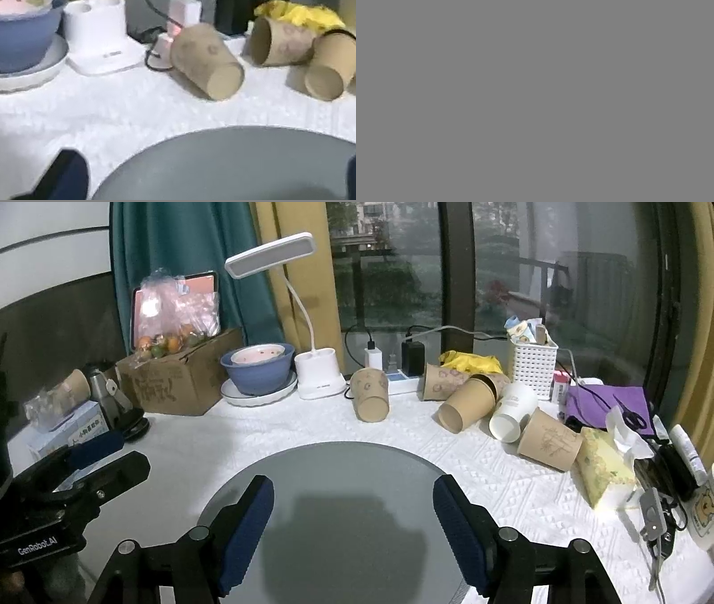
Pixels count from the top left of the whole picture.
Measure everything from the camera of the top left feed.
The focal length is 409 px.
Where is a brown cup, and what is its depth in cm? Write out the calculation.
Position in the image: (207, 59)
Edges: (179, 35), (237, 89)
Apparent size = √((237 - 179)² + (89 - 35)²) = 79 px
Physical size ≈ 10.0 cm
Distance from the camera = focal length · physical size / apparent size = 409 · 10.0 / 79 = 51.8 cm
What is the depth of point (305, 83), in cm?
52.1
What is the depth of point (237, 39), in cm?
62.2
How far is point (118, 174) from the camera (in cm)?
33.3
